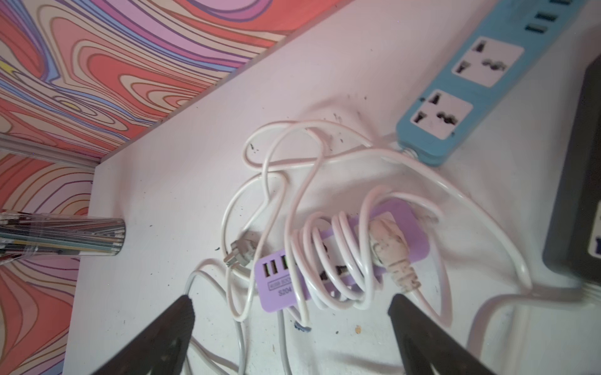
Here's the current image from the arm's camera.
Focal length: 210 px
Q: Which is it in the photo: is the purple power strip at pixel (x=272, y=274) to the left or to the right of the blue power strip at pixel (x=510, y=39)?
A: Left
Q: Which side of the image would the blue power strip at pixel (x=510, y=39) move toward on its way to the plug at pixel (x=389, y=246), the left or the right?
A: Left
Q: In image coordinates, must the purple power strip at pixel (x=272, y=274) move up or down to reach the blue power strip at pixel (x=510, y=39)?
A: Up
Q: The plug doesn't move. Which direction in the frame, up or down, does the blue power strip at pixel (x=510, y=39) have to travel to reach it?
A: Down
